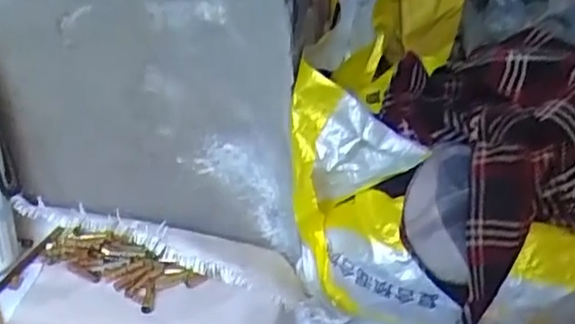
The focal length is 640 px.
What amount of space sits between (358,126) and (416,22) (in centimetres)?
180.3

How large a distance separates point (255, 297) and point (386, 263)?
0.12 metres

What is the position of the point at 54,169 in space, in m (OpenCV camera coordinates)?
(-0.219, 0.007, 0.590)

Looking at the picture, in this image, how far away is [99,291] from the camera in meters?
0.57

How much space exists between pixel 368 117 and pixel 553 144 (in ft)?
0.47

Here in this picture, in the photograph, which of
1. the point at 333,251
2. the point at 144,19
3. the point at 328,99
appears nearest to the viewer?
the point at 144,19

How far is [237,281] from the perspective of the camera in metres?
0.54

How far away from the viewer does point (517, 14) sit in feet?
8.37

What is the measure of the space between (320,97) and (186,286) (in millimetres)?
205

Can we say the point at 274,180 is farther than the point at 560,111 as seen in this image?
Yes

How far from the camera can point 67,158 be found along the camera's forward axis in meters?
0.58

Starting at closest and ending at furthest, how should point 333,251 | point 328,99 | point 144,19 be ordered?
point 144,19, point 328,99, point 333,251

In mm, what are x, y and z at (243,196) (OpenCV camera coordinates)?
(-41, 32, 599)

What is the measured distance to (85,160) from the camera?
0.59 meters

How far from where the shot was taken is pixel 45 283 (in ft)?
1.88

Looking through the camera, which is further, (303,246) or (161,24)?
(303,246)

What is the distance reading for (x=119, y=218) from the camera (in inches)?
22.56

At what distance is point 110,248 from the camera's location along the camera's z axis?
0.61 metres

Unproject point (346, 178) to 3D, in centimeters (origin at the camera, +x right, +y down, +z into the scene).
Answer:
(5.3, 1.5, 57.7)

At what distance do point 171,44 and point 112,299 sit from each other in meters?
0.23

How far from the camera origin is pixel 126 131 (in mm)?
568

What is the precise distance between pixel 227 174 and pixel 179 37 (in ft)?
0.45

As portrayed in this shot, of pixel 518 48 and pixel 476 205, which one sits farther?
pixel 518 48
